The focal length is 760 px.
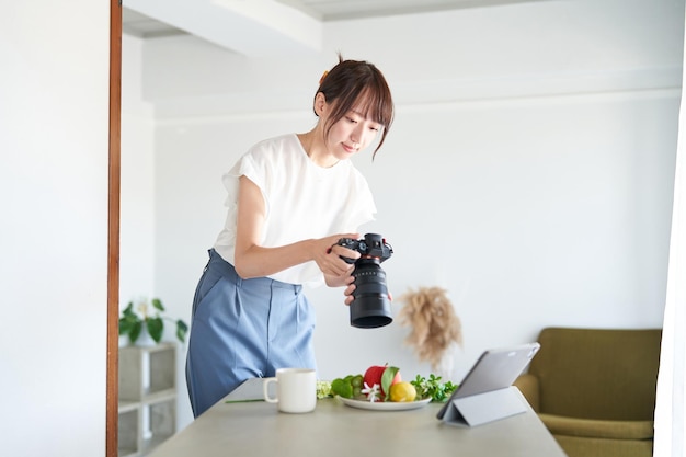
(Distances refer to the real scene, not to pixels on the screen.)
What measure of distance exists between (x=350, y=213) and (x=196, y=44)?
2757 millimetres

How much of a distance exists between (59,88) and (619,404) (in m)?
2.94

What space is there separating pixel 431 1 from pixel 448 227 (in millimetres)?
1206

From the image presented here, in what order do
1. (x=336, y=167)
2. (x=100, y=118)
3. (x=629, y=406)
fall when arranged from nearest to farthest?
(x=336, y=167)
(x=100, y=118)
(x=629, y=406)

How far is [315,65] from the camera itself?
4113 mm

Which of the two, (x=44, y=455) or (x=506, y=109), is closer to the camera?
(x=44, y=455)

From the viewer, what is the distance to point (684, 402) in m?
1.92

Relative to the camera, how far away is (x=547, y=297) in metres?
4.07

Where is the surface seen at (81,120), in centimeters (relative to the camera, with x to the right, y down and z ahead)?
(-77, -32, 224)

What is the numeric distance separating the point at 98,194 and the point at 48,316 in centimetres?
40

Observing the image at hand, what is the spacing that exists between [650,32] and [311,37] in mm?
1687

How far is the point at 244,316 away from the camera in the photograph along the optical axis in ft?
5.88

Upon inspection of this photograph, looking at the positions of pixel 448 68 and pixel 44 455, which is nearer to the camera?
pixel 44 455

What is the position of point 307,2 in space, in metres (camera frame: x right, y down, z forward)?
(-0.18, -1.15, 3.89)

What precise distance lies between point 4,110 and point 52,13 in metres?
0.34

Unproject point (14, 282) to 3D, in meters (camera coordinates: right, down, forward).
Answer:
(-0.86, 0.14, 2.01)

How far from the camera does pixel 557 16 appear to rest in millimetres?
3809

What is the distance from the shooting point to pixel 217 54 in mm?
4309

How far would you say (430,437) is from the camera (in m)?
1.26

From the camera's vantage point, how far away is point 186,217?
4672mm

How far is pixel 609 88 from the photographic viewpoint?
4.00 metres

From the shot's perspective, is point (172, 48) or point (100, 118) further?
point (172, 48)

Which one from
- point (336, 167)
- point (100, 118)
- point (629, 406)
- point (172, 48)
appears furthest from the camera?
point (172, 48)
